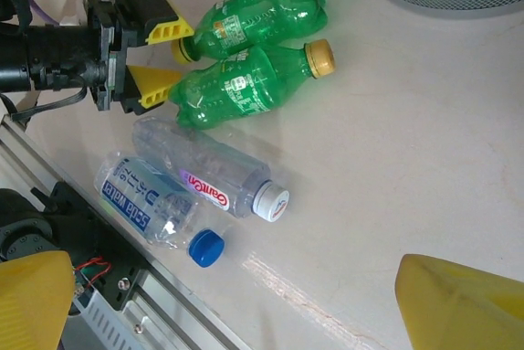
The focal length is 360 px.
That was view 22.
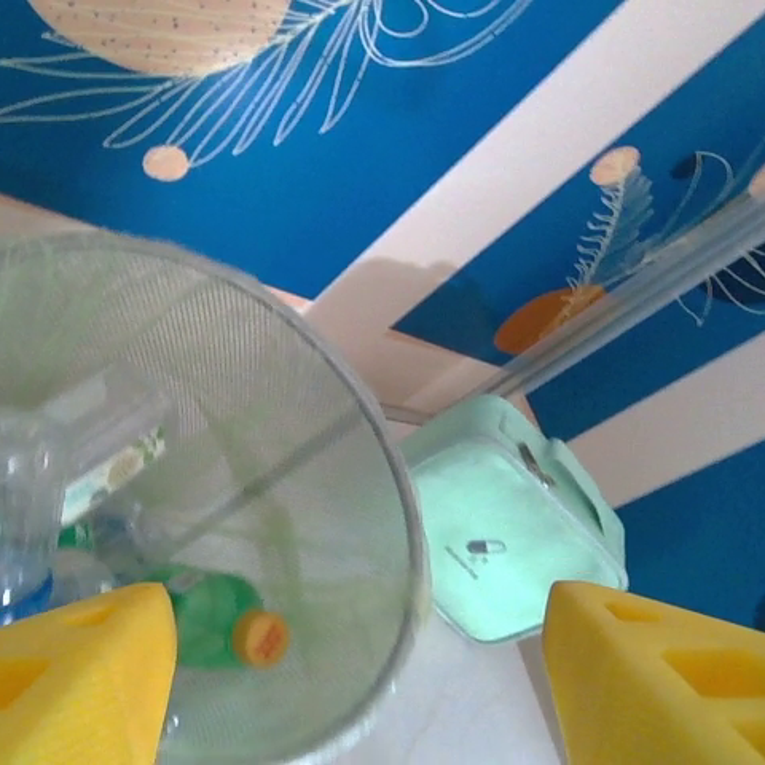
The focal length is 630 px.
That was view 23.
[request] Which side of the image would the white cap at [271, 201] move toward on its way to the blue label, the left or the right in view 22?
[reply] left
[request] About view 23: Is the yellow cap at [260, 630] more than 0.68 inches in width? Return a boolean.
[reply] true
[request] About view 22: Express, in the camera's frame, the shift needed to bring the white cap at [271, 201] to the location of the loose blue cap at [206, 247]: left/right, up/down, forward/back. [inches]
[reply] left 2, then down 2, then forward 1
